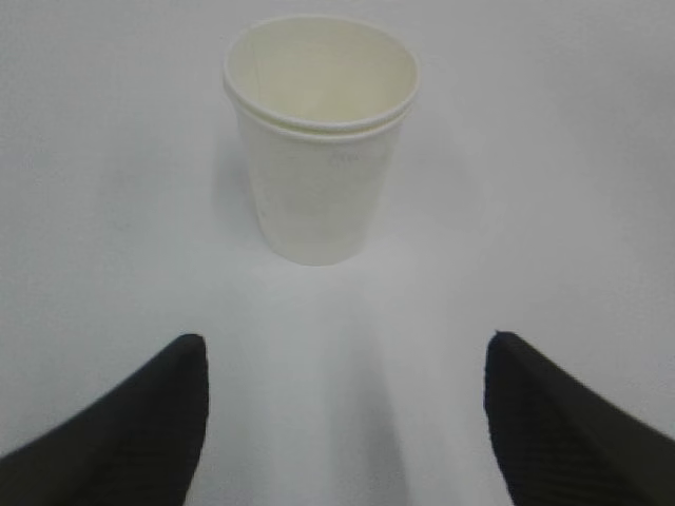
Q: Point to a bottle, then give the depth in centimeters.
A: Bottle not found
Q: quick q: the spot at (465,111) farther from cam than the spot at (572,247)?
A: Yes
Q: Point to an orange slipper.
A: No orange slipper in view
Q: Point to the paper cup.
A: (322,138)
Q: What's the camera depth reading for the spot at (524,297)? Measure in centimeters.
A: 22.9
